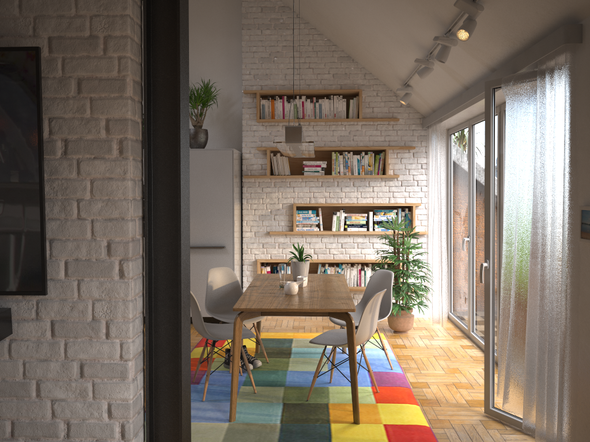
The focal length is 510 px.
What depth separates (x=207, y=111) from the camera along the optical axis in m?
6.53

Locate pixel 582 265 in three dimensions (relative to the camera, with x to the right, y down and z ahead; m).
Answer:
(1.46, 0.33, 2.60)

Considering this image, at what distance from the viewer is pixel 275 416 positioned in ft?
11.1

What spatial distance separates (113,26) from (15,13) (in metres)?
0.35

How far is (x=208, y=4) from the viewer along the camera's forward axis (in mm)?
6505

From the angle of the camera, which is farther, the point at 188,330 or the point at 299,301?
the point at 299,301

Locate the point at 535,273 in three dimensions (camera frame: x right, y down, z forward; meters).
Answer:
(1.41, 0.44, 2.99)

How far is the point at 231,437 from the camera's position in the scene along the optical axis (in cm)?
309

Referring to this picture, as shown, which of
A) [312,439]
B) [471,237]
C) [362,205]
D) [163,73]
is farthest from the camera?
[362,205]

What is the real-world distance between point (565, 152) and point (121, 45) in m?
2.23

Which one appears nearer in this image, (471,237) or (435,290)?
(471,237)

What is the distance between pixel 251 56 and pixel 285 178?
60.7 inches

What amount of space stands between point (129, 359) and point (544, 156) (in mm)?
2428

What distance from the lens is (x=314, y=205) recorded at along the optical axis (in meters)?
6.12

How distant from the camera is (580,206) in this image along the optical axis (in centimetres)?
257

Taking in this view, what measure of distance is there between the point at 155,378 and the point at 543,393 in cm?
219

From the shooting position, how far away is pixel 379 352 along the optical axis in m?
4.73

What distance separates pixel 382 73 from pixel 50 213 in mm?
4699

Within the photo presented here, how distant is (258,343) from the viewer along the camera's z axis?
4.71 m

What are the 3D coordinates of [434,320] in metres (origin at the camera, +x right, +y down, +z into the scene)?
(1.53, 1.32, 5.57)

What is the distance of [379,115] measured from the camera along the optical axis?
6.15m

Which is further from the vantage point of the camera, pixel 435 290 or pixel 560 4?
pixel 435 290

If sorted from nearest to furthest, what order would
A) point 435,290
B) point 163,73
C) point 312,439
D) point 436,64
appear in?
1. point 163,73
2. point 312,439
3. point 436,64
4. point 435,290
